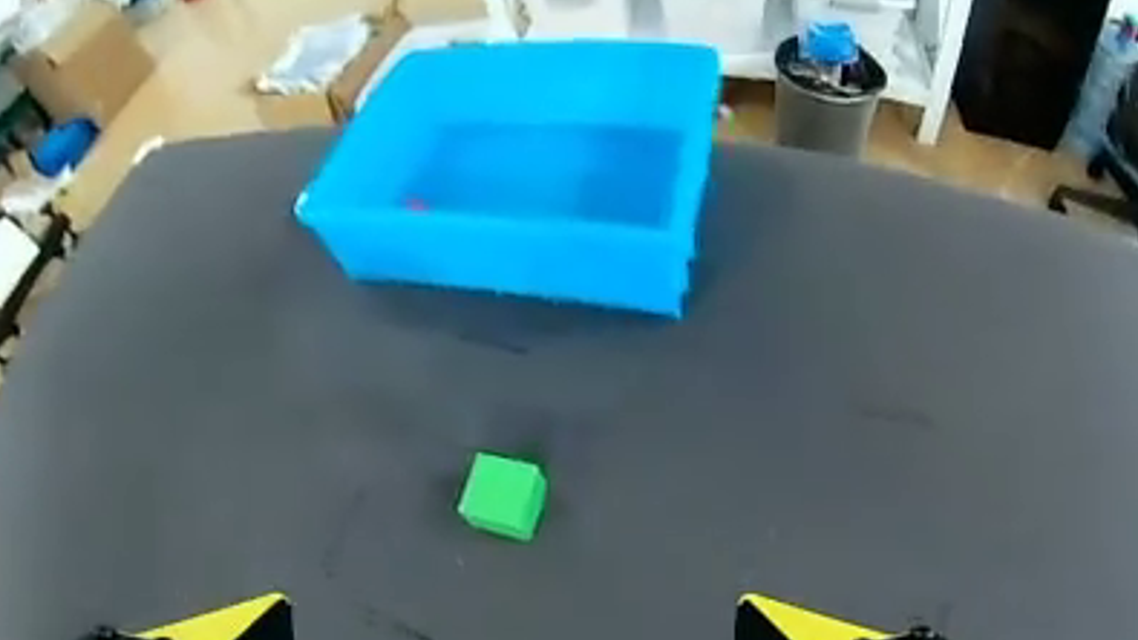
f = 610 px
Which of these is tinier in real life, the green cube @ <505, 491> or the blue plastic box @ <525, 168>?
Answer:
The green cube.
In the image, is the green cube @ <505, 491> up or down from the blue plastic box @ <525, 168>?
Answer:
Down.
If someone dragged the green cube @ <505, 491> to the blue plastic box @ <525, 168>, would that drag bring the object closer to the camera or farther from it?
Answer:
Farther.
